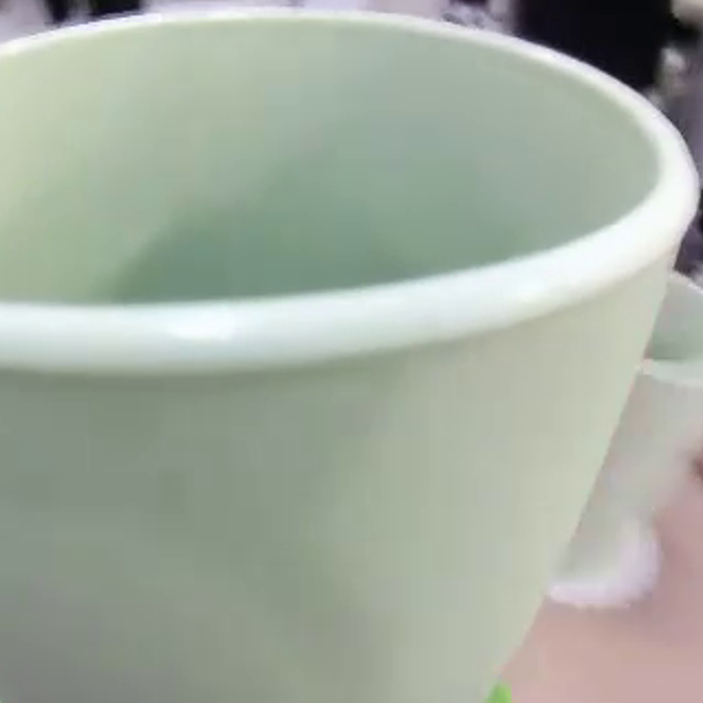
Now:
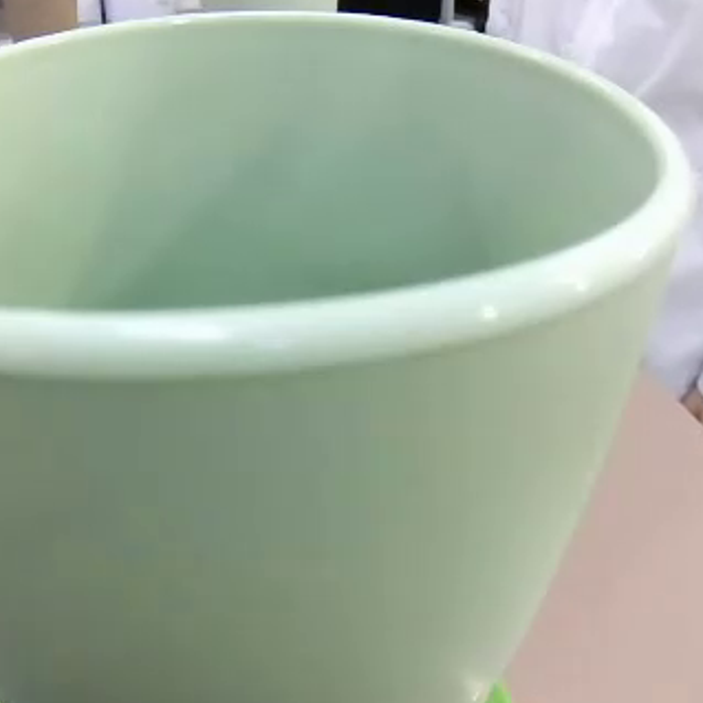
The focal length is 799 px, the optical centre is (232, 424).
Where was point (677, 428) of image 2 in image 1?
out of view
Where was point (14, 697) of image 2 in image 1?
on the gripper
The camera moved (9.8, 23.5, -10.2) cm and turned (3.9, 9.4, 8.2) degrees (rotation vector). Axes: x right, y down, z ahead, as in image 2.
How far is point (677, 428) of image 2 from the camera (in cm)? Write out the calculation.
Same point in image 1: out of view, so can't triangulate
Depth by eye ≈ 33.0 cm
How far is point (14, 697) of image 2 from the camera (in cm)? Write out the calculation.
Same point in image 1: it moves with the camera, so can't triangulate
Depth by eye ≈ 7.8 cm
